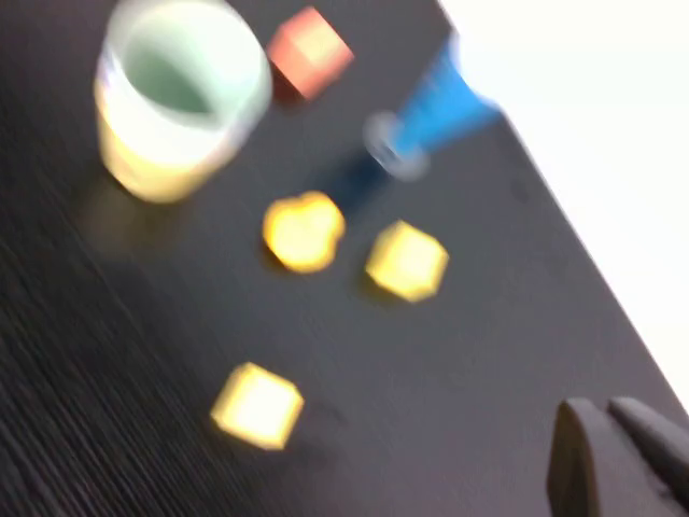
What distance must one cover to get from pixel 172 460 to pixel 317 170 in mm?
246

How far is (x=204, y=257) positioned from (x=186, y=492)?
0.511ft

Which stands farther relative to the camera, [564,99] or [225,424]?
[564,99]

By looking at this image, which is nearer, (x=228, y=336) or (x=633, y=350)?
(x=228, y=336)

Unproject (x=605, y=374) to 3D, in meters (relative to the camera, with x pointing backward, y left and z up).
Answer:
(-0.607, -0.249, -0.100)

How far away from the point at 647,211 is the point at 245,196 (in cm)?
42.5

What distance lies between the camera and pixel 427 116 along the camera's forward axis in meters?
0.518

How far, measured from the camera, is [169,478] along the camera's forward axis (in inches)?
16.02

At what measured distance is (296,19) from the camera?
57.0 centimetres

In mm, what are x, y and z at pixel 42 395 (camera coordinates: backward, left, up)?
(-387, 173, -77)

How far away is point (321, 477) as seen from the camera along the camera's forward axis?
44.9cm

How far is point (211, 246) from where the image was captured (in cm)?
46.4

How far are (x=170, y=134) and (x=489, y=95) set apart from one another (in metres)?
0.233

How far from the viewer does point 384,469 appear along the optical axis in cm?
47.5

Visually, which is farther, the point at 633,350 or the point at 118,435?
the point at 633,350

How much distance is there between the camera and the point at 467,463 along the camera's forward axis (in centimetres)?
51.1

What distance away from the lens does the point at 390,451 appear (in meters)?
0.481

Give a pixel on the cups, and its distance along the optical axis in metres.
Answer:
(178, 97), 0.427 metres
